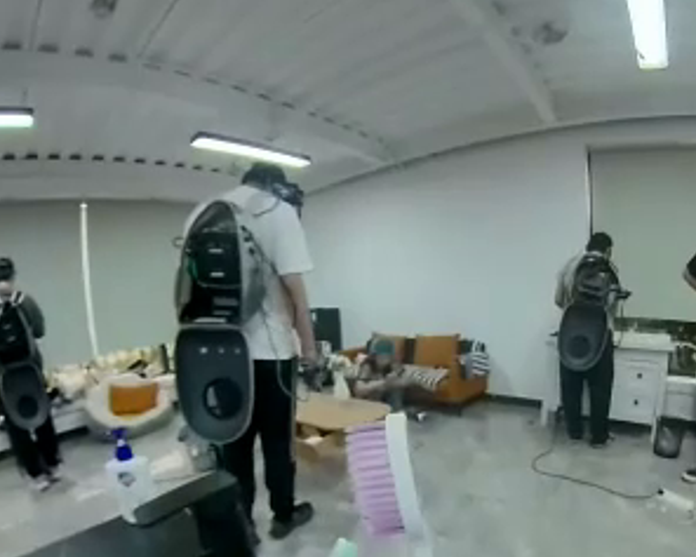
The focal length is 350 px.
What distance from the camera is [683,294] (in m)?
2.244

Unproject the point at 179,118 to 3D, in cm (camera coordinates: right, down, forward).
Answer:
(-156.3, -152.1, 336.0)

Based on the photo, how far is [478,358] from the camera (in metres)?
3.162

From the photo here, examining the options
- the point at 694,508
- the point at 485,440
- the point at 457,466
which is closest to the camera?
the point at 694,508

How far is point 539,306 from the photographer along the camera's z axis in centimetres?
304.3

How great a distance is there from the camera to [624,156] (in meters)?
2.696

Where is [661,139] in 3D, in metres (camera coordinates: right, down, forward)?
(2.565, -1.437, 2.424)

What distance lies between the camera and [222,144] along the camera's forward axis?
3.147 metres

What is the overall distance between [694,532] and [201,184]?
5.674 metres

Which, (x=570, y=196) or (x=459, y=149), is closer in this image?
(x=570, y=196)

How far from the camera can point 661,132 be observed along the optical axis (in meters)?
2.425

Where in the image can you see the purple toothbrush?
[384,478]

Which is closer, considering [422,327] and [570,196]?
[570,196]

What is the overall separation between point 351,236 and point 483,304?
6.462 ft

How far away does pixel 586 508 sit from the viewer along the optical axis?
4.100ft

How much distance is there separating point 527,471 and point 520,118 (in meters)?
3.080

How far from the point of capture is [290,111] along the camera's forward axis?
331.1 cm

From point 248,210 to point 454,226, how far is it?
9.026ft
